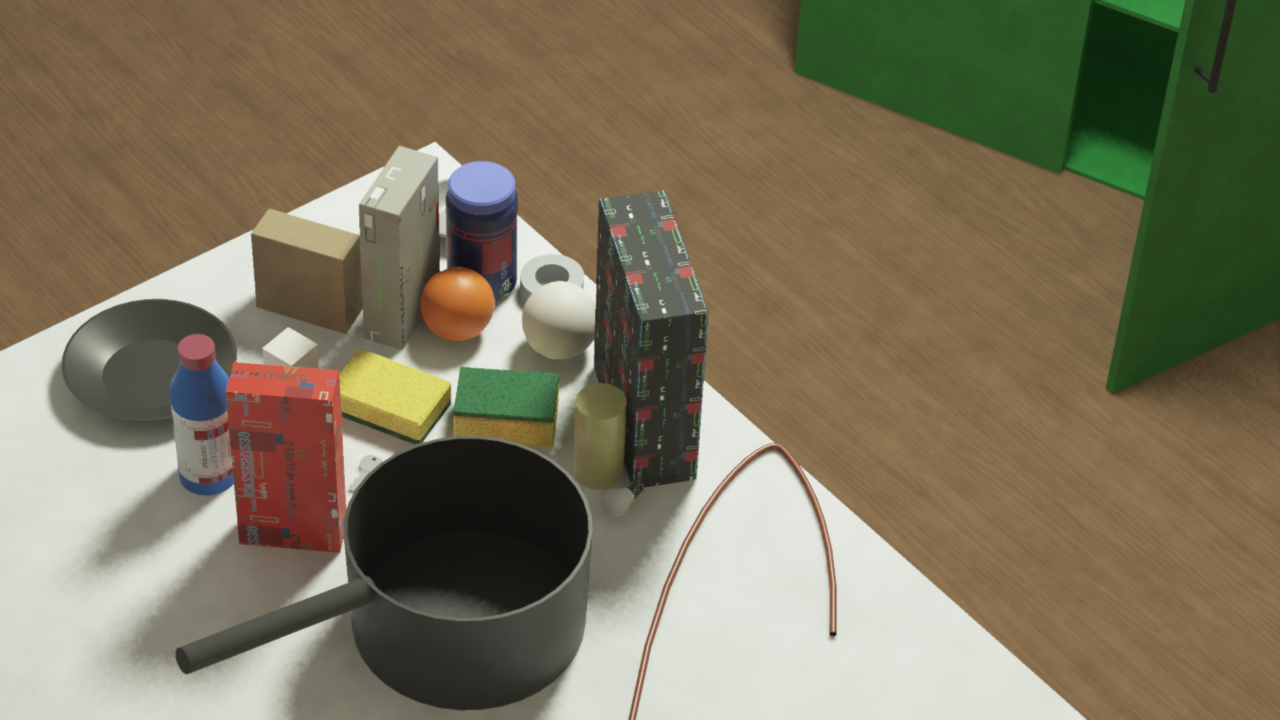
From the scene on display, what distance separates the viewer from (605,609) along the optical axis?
8.158ft

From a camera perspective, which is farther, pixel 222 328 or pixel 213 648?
pixel 222 328

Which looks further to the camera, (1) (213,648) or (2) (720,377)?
(2) (720,377)

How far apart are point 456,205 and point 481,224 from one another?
2.8cm

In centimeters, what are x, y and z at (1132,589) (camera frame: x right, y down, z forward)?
(60.5, 28.2, 365.9)

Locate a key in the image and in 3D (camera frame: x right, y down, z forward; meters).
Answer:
[364,468], at (-0.239, 0.094, 2.586)

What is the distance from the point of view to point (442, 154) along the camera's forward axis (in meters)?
2.89

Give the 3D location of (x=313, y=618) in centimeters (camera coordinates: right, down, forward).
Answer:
(-25.4, 20.1, 231.6)

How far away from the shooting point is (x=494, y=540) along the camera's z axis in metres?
2.53

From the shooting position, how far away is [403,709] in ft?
7.89

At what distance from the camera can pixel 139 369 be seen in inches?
104.79

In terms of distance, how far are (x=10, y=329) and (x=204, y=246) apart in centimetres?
29.1

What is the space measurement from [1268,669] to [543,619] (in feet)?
4.87

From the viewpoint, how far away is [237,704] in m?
2.40

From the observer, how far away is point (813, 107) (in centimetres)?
429.1

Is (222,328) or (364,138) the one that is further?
(364,138)

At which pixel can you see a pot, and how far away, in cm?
(455, 562), 251.2 cm

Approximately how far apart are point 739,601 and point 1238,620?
130.7 cm

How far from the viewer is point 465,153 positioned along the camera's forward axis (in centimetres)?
419.4
